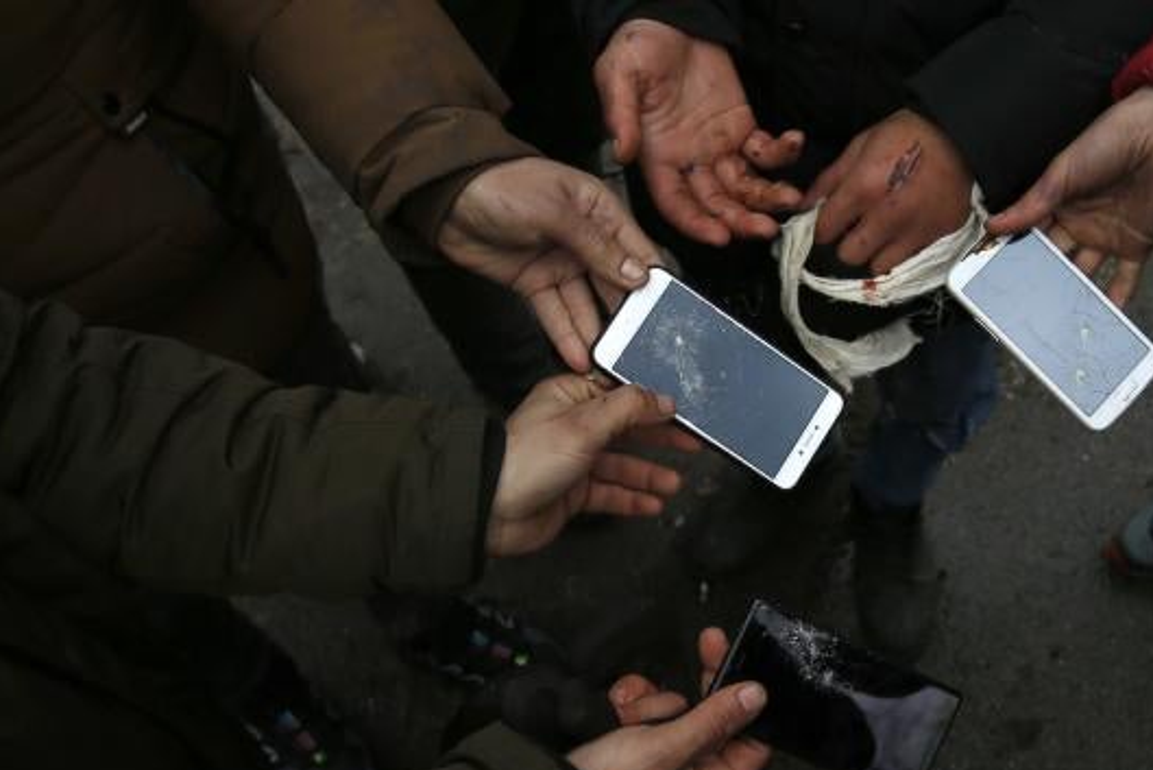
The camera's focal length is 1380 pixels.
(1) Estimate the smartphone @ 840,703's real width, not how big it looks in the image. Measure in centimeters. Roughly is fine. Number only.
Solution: 8
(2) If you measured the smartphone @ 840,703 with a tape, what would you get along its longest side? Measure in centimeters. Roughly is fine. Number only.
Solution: 14
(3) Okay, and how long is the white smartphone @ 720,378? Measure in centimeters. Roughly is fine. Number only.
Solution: 15
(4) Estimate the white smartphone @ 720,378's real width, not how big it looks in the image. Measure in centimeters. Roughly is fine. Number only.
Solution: 7
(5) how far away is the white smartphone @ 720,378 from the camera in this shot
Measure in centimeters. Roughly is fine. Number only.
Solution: 85
